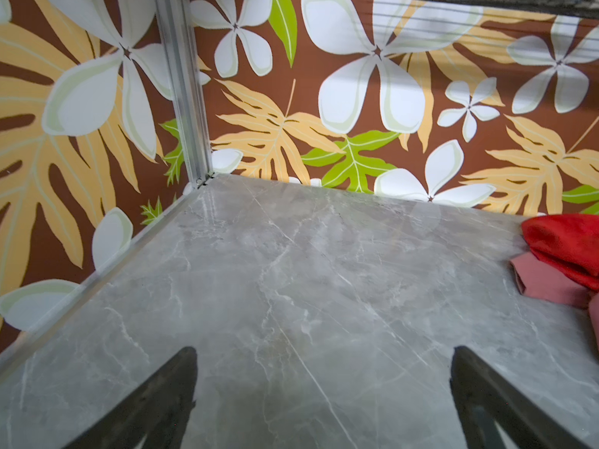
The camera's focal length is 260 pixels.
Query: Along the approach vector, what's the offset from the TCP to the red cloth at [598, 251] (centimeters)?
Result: 19.6 centimeters
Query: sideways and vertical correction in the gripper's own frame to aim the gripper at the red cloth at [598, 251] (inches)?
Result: Right 13.3 inches; down 3.4 inches
